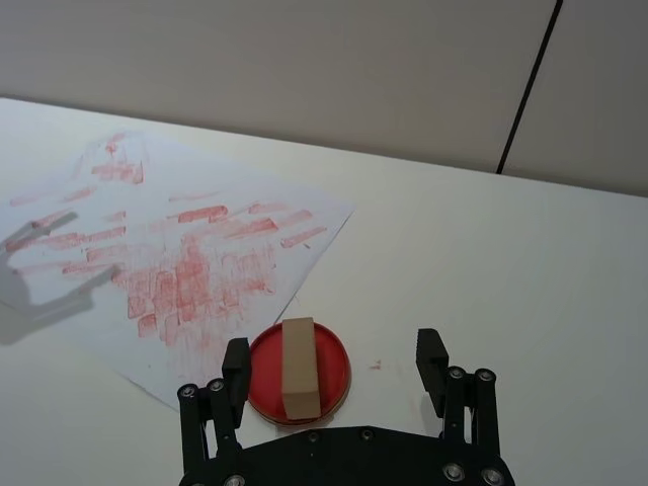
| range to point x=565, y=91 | 299 mm |
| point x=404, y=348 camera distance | 257 mm |
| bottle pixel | bottle not visible |
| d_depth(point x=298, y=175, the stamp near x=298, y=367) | 172 mm |
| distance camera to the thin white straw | thin white straw not visible |
